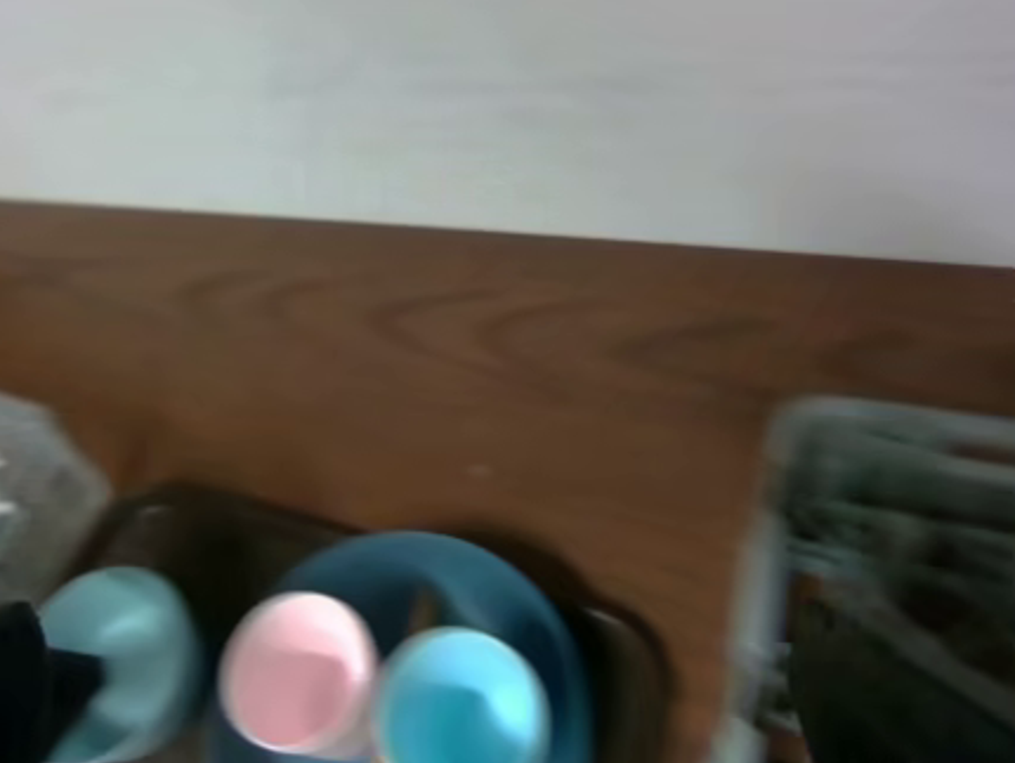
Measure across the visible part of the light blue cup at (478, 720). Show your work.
Physical size ≈ 8.0 cm
Edge pixels: (376, 720), (548, 720)
Apparent size = 548 − 376 = 172 px
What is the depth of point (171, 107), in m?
0.668
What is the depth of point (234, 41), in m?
0.581
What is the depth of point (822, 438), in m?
0.380
